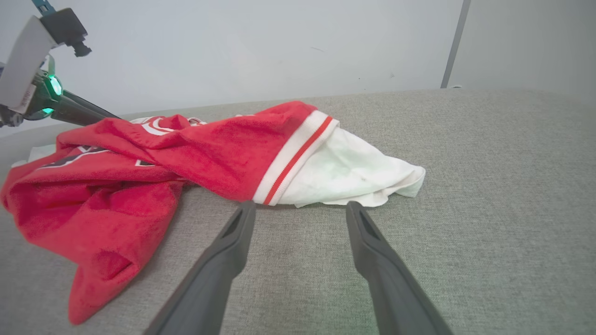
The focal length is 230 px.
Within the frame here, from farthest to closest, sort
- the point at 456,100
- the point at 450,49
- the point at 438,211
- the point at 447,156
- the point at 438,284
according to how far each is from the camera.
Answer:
the point at 450,49
the point at 456,100
the point at 447,156
the point at 438,211
the point at 438,284

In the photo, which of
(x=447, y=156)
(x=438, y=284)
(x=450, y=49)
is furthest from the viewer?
(x=450, y=49)

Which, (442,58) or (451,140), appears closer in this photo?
(451,140)

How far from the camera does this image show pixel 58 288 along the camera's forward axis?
0.499ft

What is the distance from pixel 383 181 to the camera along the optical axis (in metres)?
0.15

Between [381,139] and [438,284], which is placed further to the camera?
[381,139]

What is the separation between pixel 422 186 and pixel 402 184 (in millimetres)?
29

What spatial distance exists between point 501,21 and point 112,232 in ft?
2.19

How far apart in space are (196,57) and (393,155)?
0.47m

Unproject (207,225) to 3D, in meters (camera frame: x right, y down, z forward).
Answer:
(-0.069, 0.031, 0.172)

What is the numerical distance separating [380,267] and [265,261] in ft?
0.30

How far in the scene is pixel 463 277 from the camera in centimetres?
12.8

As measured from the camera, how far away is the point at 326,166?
0.506 ft

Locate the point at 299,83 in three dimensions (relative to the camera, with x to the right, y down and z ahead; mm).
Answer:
(1, -217, 493)

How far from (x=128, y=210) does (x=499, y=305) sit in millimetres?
236

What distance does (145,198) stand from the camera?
166 mm

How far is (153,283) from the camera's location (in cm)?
14.7

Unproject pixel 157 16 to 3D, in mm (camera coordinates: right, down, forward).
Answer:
(-272, -324, 428)

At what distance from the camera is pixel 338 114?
0.899 ft

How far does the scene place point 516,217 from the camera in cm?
15.0

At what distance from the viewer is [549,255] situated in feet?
0.43

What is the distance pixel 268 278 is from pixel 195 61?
509 mm

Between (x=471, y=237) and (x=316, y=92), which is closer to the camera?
(x=471, y=237)
